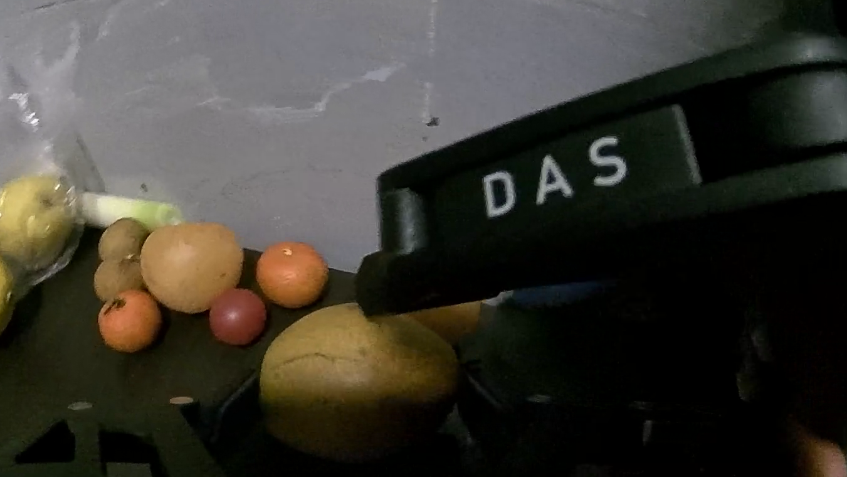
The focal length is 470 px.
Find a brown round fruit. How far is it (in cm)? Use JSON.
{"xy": [190, 265], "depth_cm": 19.4}
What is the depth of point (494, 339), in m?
0.214
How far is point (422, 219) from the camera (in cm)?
8.1
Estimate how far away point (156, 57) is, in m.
0.184
